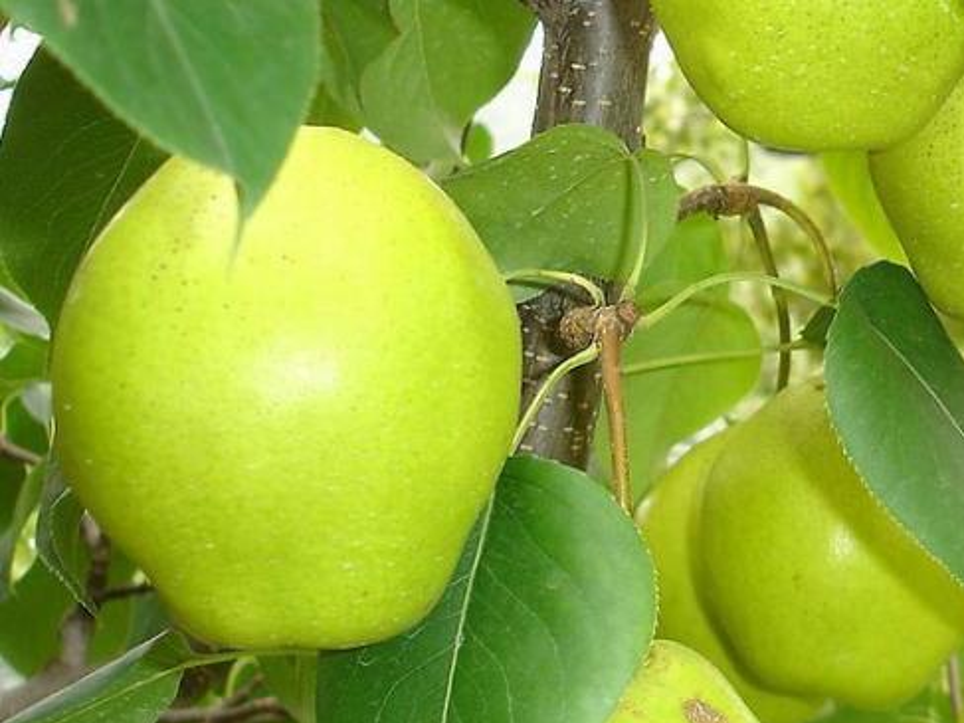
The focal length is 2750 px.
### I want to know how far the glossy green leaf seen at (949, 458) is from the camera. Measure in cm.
52.7 centimetres

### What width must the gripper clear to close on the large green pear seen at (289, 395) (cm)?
7.6 centimetres

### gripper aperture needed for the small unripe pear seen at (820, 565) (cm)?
7.2 centimetres

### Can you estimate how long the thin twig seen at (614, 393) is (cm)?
4.0 centimetres

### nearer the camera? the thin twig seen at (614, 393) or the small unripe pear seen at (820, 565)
The thin twig

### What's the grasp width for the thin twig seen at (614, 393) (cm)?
0.3 centimetres

